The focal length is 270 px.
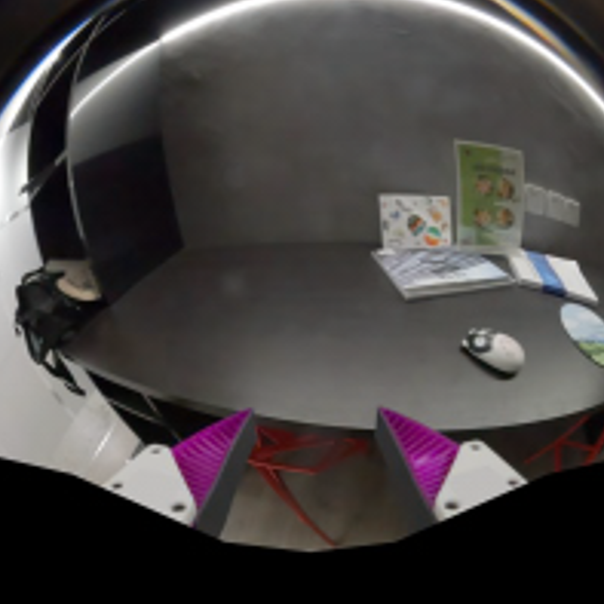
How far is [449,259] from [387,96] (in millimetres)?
476

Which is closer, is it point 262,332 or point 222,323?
point 262,332

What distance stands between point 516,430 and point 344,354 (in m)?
0.273

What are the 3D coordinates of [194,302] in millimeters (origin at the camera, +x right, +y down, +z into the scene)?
(-242, -1, 572)

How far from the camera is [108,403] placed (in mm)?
911

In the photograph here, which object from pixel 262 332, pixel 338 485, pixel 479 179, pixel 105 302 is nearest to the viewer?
pixel 262 332

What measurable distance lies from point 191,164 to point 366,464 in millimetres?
1502

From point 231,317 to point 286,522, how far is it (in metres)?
1.066

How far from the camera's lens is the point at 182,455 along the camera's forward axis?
0.313 feet

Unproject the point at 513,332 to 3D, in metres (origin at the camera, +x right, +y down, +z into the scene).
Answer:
(0.367, 0.051, 0.355)

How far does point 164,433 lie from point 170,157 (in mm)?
1314

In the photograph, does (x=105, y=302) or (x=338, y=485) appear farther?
(x=338, y=485)

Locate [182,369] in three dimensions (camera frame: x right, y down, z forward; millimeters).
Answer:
(-188, 104, 383)

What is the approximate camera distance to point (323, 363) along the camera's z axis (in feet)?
1.205

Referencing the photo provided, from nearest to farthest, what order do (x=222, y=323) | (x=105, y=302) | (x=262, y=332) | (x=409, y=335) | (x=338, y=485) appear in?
(x=409, y=335), (x=262, y=332), (x=222, y=323), (x=105, y=302), (x=338, y=485)

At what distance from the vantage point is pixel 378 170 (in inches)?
25.93

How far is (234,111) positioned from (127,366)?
0.742m

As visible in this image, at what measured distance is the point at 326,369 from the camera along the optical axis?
357 mm

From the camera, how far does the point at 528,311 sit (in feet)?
1.299

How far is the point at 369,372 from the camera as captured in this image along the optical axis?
1.120 feet

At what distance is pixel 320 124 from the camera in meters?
0.624

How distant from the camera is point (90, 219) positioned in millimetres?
504

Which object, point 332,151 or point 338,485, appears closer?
point 332,151
